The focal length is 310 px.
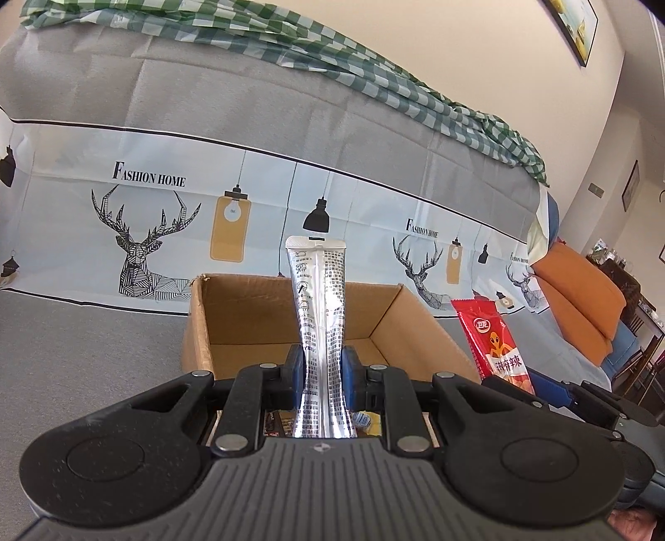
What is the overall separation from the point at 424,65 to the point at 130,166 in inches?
30.62

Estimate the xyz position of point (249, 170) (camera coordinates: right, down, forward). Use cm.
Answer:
(-13.0, -18.5, 50.0)

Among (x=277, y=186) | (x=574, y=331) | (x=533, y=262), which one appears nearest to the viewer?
(x=277, y=186)

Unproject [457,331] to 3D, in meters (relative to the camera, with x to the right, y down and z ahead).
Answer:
(0.296, 0.118, 0.638)

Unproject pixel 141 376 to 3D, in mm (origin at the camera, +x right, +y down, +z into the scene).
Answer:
(-207, 111, 292)

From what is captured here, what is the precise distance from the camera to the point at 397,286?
16.47 inches

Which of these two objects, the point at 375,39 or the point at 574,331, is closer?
the point at 375,39

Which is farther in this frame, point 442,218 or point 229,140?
point 442,218

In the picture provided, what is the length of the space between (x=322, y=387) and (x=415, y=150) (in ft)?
2.17

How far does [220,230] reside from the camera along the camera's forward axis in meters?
0.51

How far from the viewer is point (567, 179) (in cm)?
132.7

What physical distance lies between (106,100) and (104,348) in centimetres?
37.8

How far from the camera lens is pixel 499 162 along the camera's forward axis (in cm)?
81.8

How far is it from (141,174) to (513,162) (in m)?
1.04

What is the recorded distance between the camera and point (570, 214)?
1635 millimetres

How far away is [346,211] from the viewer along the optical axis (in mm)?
618

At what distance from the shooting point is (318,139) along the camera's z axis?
537 mm

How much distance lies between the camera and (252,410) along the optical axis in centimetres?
7.2

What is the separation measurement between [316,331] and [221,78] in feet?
1.58

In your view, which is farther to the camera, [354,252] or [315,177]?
[354,252]

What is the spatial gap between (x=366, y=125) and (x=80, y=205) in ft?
1.82

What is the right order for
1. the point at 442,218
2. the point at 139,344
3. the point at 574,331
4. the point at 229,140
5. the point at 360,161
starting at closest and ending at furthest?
the point at 139,344 → the point at 229,140 → the point at 360,161 → the point at 442,218 → the point at 574,331

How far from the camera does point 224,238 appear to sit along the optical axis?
512mm
